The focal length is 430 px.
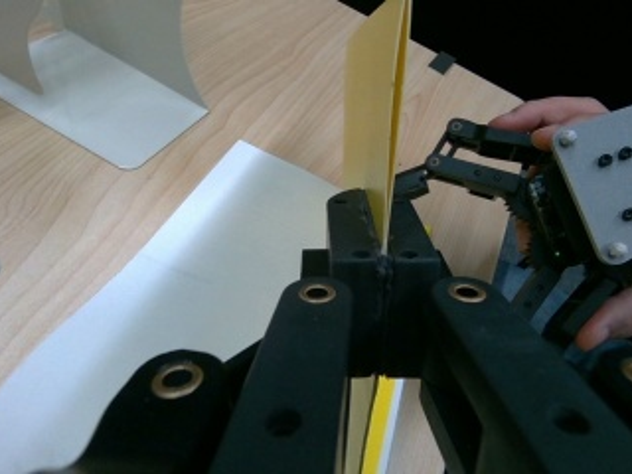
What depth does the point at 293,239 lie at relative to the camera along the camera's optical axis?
0.923 ft

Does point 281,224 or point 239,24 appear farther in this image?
point 239,24

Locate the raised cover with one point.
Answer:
(376, 93)

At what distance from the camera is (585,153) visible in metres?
0.167

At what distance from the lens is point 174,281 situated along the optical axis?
0.795ft

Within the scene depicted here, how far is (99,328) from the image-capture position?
21.8cm

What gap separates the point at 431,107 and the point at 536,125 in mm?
207

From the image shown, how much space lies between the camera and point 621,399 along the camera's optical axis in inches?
2.12

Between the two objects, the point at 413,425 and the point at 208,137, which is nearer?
the point at 413,425

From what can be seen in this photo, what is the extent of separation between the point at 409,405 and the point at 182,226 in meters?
0.169

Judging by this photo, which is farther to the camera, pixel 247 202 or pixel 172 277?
pixel 247 202

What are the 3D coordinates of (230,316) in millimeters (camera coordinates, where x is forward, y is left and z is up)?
(239, 47, -44)

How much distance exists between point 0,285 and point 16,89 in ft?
0.489

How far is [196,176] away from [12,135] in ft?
0.369

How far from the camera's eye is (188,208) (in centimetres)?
27.4

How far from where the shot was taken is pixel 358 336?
0.286 feet

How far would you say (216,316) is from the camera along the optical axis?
237mm

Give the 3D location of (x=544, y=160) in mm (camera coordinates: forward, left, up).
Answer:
(212, -116, 39)
